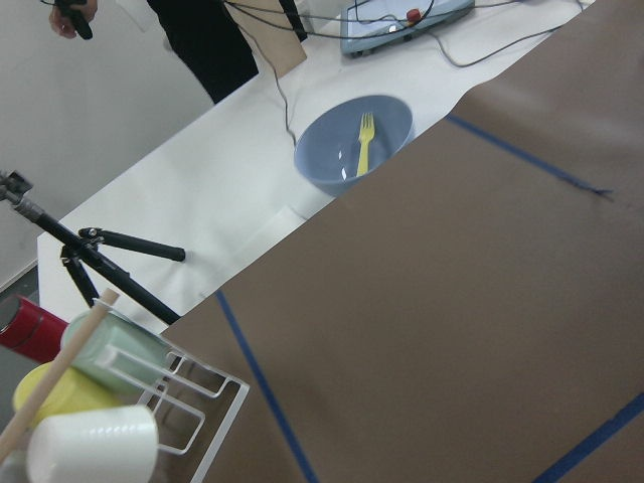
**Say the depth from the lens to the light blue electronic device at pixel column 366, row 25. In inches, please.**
40.8 inches from the camera.

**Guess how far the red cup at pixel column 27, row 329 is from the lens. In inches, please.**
28.4 inches, roughly.

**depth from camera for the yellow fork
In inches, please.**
It's roughly 30.4 inches from the lens.

